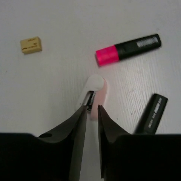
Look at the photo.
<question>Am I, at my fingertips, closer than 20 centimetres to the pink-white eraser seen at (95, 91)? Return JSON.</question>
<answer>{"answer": true}</answer>
